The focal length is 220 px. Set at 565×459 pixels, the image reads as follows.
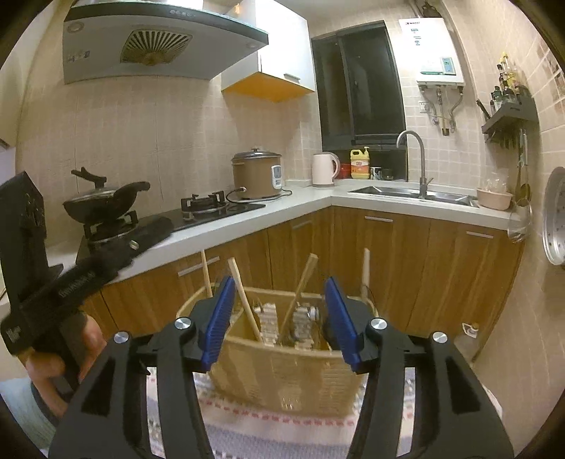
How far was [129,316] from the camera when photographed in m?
0.448

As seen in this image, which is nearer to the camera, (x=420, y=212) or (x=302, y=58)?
(x=420, y=212)

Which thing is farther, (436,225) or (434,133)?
(434,133)

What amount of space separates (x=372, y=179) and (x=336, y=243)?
2.205 ft

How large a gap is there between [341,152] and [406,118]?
0.611 m

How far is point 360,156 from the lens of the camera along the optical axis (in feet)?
4.940

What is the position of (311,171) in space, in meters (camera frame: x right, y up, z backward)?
(0.224, 0.441, -1.558)

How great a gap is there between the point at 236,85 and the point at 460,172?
1.506 metres

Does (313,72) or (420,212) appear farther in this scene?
(313,72)

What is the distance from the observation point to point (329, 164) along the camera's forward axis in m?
1.449

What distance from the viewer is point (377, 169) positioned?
1.455m

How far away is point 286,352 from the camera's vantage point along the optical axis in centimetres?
15.0

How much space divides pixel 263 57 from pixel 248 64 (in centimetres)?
9.3

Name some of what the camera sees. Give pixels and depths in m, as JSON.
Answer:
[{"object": "white L-shaped counter", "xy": [310, 197], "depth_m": 1.037}]

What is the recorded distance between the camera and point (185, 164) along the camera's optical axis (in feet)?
3.529

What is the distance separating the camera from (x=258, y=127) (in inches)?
55.35

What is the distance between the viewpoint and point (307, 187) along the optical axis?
147.1 centimetres

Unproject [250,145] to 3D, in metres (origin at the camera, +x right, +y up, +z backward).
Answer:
(-0.209, 0.571, -1.382)
